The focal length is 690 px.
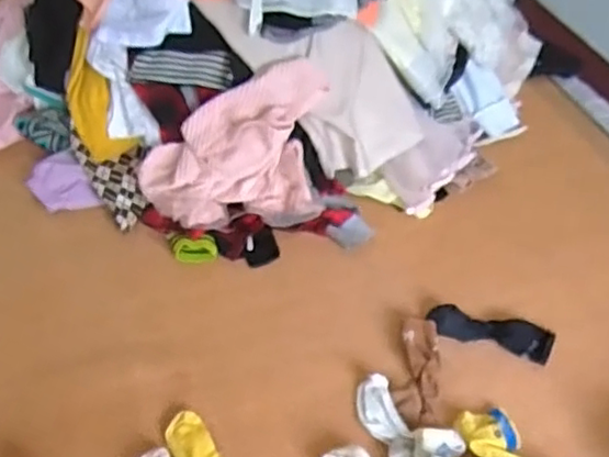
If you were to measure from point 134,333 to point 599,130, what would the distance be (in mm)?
911

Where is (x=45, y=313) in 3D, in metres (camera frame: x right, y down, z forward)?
(-0.378, 0.124, 0.996)

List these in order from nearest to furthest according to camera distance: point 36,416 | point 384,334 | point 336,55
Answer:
1. point 36,416
2. point 384,334
3. point 336,55

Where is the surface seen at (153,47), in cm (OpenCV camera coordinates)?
(-25.5, -30.4, 115.7)

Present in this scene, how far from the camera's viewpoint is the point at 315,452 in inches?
36.03

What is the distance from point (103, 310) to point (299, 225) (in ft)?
1.093

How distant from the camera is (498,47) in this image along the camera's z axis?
132.4 centimetres

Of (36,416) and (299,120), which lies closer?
(36,416)

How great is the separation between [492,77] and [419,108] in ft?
0.618

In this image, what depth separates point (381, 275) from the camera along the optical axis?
3.599 ft

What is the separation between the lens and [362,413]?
3.079 ft

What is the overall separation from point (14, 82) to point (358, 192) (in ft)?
2.165

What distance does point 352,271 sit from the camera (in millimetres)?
1097

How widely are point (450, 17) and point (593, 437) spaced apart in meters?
0.754

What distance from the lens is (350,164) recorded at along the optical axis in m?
1.164

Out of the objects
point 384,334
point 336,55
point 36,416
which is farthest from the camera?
point 336,55

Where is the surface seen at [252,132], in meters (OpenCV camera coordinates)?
(-0.081, -0.151, 1.088)

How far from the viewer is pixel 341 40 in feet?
3.742

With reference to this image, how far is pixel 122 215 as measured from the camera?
1106 millimetres

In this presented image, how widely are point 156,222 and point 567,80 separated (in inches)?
37.61

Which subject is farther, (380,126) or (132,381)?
(380,126)

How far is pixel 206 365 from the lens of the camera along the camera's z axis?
0.989 meters
